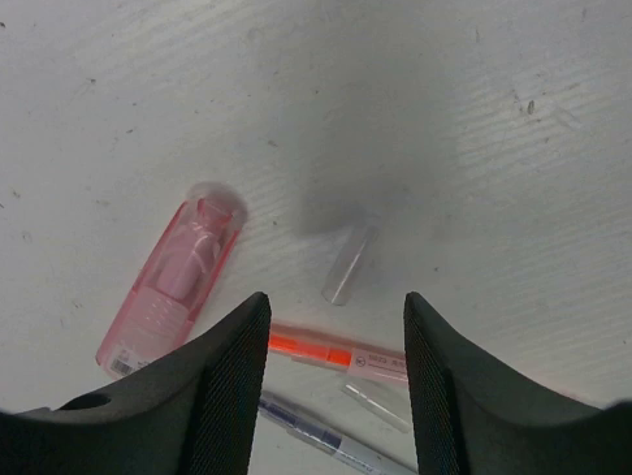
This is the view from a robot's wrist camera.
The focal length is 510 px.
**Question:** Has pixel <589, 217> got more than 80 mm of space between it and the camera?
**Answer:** yes

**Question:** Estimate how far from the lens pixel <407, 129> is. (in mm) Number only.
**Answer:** 149

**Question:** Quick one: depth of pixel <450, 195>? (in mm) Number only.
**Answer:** 156

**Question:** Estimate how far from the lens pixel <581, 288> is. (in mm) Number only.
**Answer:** 164

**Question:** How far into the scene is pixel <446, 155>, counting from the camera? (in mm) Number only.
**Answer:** 150

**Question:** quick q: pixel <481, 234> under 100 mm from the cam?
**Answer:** no

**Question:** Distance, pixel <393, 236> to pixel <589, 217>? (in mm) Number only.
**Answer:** 62

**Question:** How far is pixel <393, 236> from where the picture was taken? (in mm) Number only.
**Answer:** 165

